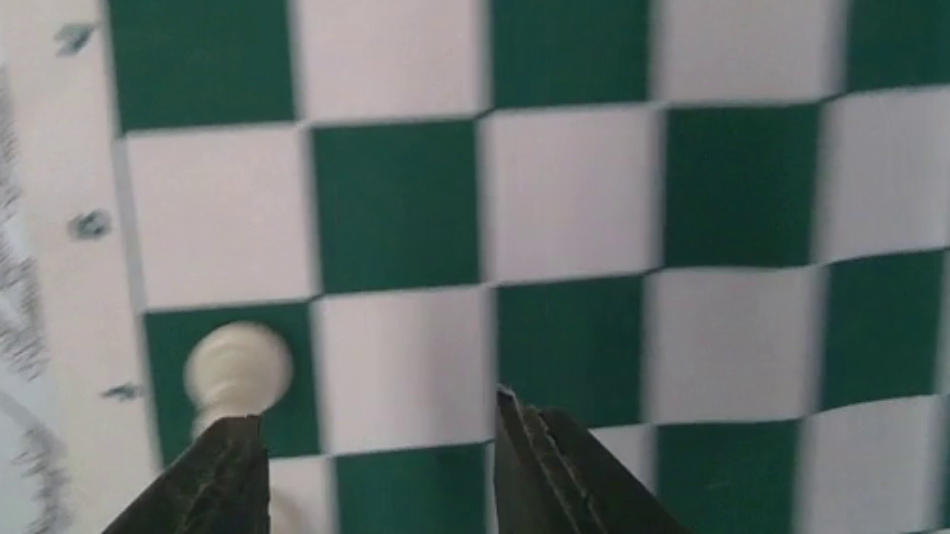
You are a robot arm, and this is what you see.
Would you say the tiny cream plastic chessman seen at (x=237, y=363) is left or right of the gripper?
Should be left.

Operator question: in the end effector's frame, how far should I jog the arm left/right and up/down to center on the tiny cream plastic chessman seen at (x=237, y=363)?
Shift 3 cm left and 4 cm down.

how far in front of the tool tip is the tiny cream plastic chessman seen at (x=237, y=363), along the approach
Looks like 6 cm.

